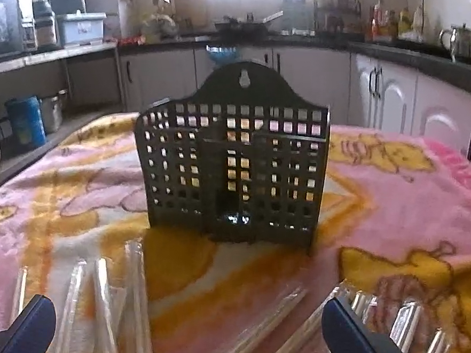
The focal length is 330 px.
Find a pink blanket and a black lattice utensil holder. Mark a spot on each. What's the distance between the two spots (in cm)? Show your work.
Pink blanket: at (413, 221), depth ≈ 30.7 cm
Black lattice utensil holder: at (232, 158), depth ≈ 28.9 cm
Difference across the image ≈ 22.1 cm
Depth difference = 30.7 - 28.9 = 1.8 cm
Total distance = sqrt(difference across the image^2 + depth difference^2) = sqrt(22.1^2 + 1.8^2) = 22.2 cm
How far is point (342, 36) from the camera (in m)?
1.578
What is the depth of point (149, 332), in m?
0.219
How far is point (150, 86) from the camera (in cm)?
172.7
